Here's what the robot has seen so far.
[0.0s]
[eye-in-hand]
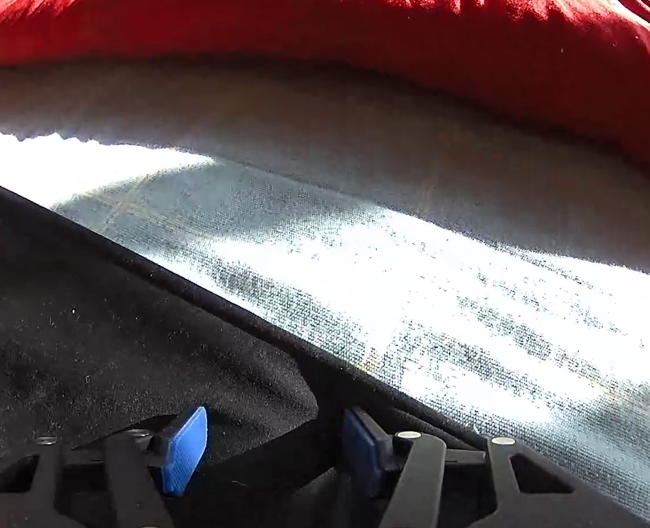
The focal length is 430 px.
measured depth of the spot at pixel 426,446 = 0.087 m.
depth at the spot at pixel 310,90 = 0.255 m.
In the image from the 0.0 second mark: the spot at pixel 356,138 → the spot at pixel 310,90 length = 0.058 m.
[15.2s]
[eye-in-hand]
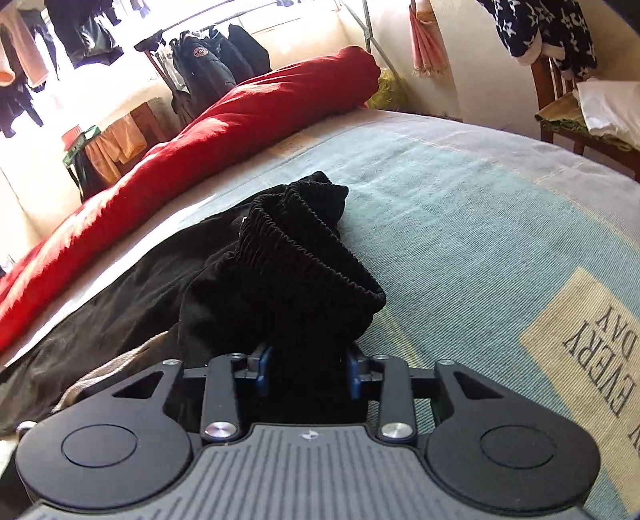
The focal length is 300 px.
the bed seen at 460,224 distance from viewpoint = 0.199 m.
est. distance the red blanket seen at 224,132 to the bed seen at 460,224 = 0.499 m.
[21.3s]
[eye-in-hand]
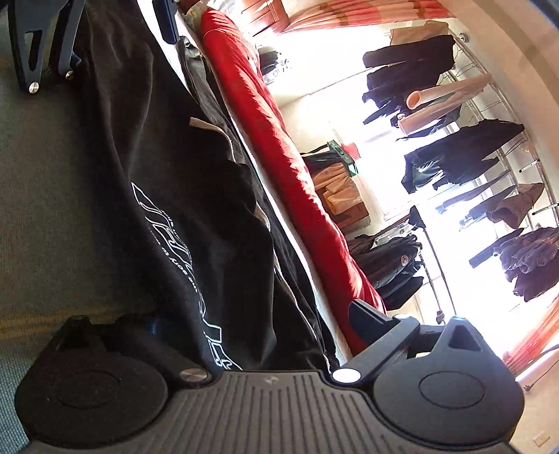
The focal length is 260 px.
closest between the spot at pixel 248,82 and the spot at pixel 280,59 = The spot at pixel 248,82.
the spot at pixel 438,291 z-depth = 2.026 m.
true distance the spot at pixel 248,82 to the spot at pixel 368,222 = 1.494 m.
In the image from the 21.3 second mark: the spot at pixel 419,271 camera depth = 2.056 m.
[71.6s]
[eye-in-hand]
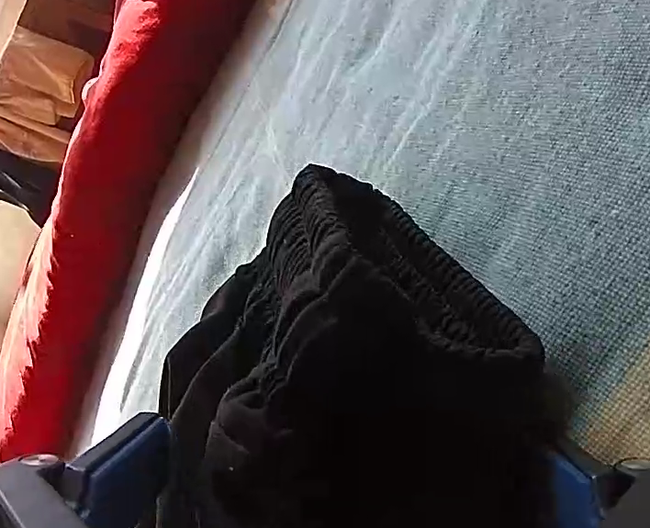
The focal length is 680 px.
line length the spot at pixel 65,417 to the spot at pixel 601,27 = 0.773 m.
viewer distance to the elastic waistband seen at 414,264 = 0.151 m.
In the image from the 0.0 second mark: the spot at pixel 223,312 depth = 0.143 m.
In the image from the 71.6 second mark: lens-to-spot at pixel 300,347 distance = 0.118 m.
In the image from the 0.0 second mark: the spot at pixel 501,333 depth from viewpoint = 0.154 m.
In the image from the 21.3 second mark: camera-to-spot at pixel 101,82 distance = 0.155 m.
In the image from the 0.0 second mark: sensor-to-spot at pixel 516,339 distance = 0.152 m.
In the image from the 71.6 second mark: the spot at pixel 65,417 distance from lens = 0.778 m.
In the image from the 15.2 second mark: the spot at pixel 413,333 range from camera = 0.152 m.
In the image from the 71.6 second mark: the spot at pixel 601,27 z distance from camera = 0.159 m.
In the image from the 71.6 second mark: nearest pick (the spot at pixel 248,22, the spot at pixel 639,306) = The spot at pixel 639,306.
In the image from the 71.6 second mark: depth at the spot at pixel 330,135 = 0.308 m.
